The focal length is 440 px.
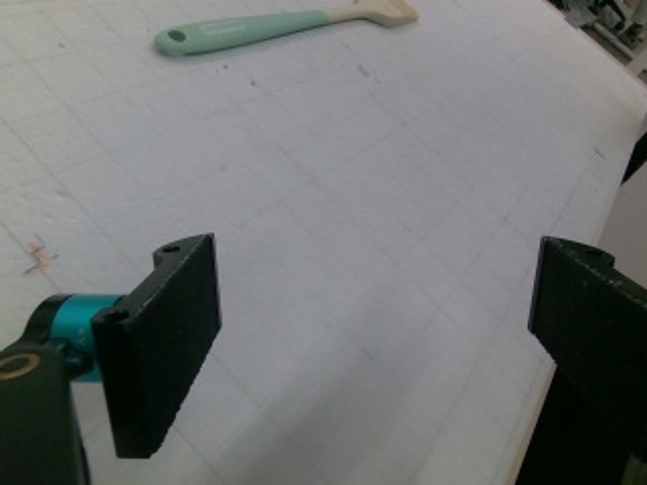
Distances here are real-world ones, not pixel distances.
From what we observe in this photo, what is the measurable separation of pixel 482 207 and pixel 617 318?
0.505ft

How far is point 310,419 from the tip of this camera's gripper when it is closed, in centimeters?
5.0

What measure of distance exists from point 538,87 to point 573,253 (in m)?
0.305

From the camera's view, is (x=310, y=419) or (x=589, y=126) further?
(x=589, y=126)

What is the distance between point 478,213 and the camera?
215mm

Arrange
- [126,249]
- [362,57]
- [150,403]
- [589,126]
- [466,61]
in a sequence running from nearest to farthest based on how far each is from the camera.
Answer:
[150,403] → [126,249] → [362,57] → [466,61] → [589,126]

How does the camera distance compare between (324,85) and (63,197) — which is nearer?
(63,197)

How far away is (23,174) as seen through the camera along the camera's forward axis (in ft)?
0.434

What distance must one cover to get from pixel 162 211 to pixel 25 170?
0.134 ft

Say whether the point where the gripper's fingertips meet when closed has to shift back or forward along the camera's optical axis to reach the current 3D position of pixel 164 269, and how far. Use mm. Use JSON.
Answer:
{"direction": "back", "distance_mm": 34}

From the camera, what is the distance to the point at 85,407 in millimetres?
93

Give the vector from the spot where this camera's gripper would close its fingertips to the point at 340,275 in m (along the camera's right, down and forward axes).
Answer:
(-0.007, 0.006, 0.048)

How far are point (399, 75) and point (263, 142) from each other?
119 mm

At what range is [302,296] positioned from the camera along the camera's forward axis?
149 mm

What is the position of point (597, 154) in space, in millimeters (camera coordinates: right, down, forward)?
(202, -65, 316)

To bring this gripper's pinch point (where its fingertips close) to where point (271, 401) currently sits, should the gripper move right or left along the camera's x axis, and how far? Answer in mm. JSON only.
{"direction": "left", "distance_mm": 28}

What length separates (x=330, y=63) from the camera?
0.775ft

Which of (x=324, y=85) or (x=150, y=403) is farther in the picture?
(x=324, y=85)

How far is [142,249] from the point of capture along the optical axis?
13.5cm

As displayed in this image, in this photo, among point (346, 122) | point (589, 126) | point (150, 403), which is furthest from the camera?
point (589, 126)

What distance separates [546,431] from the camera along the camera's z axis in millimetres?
162

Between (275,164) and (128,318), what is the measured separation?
12.2cm

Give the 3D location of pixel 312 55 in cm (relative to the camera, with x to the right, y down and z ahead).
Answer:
(-0.6, -10.0, 23.3)

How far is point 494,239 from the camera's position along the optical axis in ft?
0.687

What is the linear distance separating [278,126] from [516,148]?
0.528ft

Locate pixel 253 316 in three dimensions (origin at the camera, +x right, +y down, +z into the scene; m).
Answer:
(-0.022, 0.023, 0.137)

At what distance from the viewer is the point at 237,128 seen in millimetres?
180
